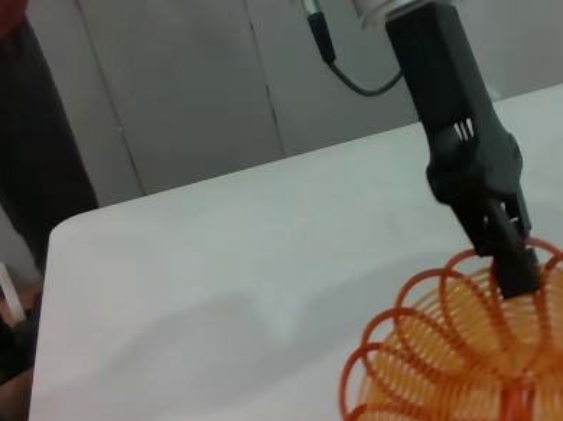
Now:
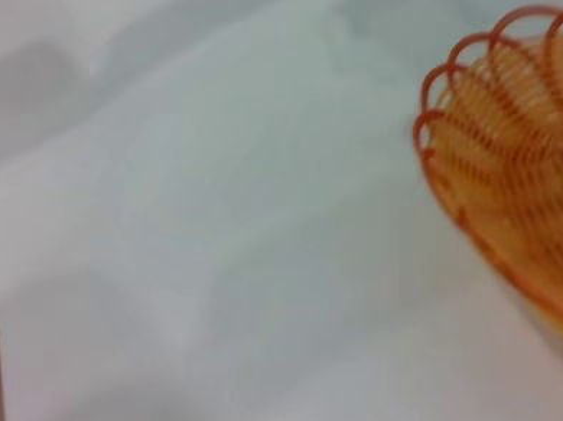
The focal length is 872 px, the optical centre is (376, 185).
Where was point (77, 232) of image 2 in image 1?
out of view
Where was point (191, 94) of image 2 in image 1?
[275, 373]
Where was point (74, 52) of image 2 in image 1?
[169, 317]
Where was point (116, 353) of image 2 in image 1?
out of view
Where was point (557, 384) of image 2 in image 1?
out of view
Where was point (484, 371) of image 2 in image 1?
out of view
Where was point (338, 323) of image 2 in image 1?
out of view
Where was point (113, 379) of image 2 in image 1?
out of view
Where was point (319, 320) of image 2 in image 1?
out of view
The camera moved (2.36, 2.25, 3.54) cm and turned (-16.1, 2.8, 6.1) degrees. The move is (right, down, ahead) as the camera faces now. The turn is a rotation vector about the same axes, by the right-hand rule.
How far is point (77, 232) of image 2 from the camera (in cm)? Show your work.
Same point in image 1: out of view, so can't triangulate
Depth ≈ 43.5 cm
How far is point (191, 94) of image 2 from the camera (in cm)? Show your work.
Same point in image 1: (275, 373)
Lens distortion: small
Without the rotation = (275, 373) rotated by (16.1, -2.8, -6.1) degrees = (241, 138)
Parallax in x = 241 - 191 = 50 px
Pixels from centre = 241 - 376 = -135 px
Depth = (focal length · move right - pixels from centre · move ahead) / parallax = (872 · 2.36 - (-135) · 3.54) / 50 = (2057.92 - (-477.9)) / 50 = 2535.82 / 50 = 50.7 cm
